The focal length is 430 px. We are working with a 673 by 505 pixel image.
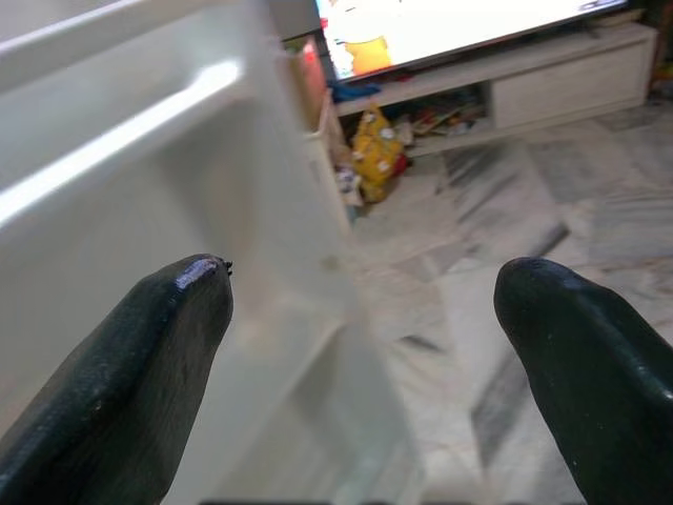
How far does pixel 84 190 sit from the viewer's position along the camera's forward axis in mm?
200

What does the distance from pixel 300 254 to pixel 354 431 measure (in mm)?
264

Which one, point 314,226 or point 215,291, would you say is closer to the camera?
point 215,291

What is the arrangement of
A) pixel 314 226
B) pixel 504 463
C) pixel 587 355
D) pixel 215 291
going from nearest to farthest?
pixel 587 355, pixel 215 291, pixel 314 226, pixel 504 463

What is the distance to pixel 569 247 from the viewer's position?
4.008 ft

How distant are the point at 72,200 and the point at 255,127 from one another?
0.397 ft

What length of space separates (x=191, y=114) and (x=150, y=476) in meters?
0.208

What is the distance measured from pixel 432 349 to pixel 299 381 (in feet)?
2.587

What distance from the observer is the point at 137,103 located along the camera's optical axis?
21.5cm

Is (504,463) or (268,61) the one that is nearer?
(268,61)

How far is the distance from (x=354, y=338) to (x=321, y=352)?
0.065 metres

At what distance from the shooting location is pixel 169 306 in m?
0.070

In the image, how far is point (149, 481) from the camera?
0.216ft

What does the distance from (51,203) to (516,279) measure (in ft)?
0.624

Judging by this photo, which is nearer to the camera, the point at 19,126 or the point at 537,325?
the point at 537,325

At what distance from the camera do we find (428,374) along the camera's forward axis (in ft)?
3.371

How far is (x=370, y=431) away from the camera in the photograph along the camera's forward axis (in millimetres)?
521

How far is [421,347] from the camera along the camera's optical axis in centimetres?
109.2

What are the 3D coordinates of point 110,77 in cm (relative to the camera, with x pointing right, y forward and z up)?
(-10.7, 20.2, 8.2)

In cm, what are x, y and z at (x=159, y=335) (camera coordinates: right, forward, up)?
(-2.7, 6.5, -1.3)

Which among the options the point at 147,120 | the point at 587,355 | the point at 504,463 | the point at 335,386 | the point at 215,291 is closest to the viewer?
the point at 587,355

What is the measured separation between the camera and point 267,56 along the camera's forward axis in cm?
25.8

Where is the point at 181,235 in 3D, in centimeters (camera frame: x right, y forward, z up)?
(-10.4, 28.6, 1.1)
